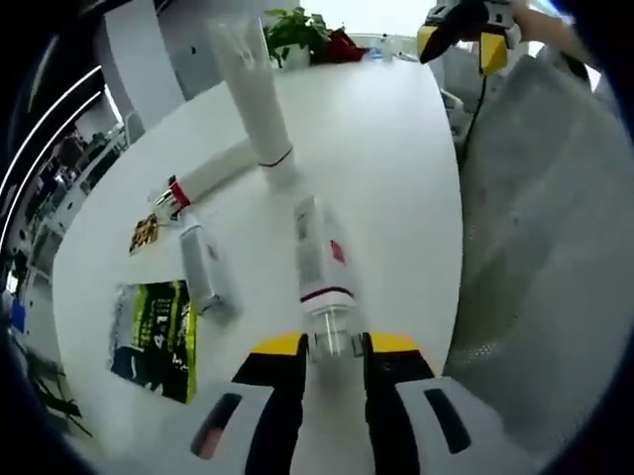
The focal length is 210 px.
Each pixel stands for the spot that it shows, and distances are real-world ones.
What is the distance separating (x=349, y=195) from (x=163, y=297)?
22.1 centimetres

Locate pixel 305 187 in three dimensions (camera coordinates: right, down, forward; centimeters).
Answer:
(-1.7, -5.5, 22.4)

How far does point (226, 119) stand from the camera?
41.3cm

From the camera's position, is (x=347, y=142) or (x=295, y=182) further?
(x=347, y=142)

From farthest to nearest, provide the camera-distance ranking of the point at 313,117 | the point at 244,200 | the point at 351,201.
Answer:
the point at 313,117
the point at 244,200
the point at 351,201

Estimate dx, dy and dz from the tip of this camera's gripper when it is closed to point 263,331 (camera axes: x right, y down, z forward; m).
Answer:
(-0.042, 0.020, 0.019)

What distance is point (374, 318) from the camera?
14.0cm

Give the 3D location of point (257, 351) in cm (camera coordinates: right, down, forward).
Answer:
(-2.9, 5.1, 8.1)

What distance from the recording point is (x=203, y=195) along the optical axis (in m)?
0.238

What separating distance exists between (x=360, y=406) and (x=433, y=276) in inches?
4.46

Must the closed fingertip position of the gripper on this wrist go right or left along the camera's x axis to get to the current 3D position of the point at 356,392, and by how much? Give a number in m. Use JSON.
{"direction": "right", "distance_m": 0.026}

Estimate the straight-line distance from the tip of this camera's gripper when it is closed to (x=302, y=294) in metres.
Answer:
0.019

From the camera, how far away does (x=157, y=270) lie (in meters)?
0.186

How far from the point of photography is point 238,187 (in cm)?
24.2

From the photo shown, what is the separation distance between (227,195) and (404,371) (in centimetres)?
24.9

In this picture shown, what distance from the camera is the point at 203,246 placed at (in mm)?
163

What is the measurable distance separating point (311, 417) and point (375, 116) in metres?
0.408

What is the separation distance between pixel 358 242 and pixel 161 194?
0.243 meters

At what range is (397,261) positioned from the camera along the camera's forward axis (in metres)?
0.163

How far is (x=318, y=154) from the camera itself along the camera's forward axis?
25.7cm

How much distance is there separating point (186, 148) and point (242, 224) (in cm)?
31.6

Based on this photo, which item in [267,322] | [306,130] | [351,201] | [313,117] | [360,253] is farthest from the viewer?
[313,117]

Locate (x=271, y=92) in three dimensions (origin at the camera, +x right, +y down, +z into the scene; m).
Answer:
(-0.045, -0.130, 0.152)

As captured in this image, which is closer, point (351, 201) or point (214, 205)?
point (351, 201)

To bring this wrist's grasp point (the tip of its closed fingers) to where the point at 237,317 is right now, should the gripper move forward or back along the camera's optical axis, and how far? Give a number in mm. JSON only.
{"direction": "forward", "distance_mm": 27}

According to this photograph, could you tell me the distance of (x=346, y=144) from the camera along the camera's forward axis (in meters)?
0.265

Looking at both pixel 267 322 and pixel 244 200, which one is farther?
pixel 244 200
